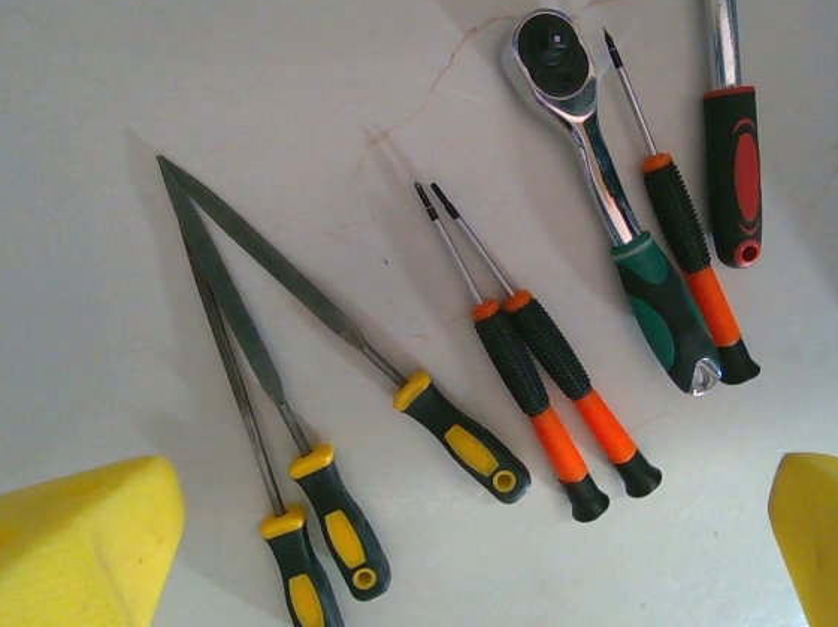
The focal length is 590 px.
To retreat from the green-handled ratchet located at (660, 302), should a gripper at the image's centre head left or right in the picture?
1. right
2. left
2. left
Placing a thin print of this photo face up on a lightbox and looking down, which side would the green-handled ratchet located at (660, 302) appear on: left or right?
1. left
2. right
2. right
